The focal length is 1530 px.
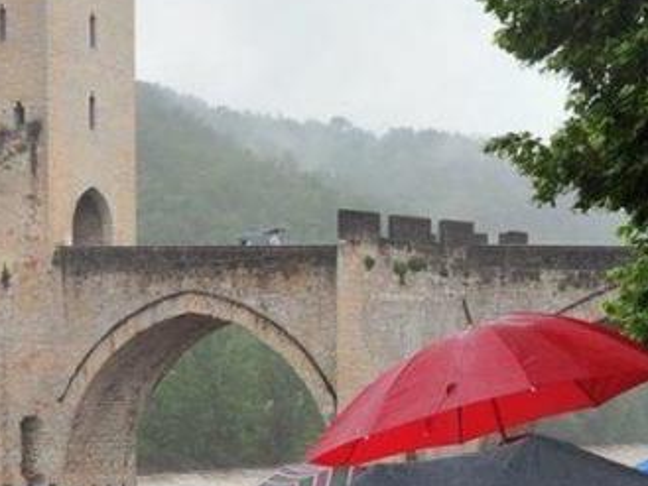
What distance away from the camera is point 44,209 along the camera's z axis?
25964mm

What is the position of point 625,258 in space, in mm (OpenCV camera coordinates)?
(3950, 208, 19860)

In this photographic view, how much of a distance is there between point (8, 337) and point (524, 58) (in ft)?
60.5

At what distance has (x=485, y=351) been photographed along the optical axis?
576cm

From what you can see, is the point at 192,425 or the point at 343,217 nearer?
the point at 343,217

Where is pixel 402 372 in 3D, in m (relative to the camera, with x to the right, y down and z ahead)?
(0.30, 0.50, 5.87)

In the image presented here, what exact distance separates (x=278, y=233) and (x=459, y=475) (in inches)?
917

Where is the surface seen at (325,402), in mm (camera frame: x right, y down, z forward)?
(33, 2370, 22796)

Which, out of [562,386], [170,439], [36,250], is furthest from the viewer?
[170,439]

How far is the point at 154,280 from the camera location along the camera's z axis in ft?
81.0

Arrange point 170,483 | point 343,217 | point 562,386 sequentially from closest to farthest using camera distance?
point 562,386 < point 343,217 < point 170,483

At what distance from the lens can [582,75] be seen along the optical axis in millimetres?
8374

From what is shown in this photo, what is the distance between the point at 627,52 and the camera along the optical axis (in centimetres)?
755

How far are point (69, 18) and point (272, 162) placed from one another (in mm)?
52765

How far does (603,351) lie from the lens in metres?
6.05

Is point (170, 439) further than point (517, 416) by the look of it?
Yes

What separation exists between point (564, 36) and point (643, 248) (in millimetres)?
1755

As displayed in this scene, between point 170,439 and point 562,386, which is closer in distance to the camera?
point 562,386

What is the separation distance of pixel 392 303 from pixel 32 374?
24.4 ft

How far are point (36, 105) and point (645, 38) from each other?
65.7 feet

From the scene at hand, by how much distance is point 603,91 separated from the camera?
8019mm

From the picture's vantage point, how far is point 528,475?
3.52 meters

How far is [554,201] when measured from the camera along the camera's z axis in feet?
29.6
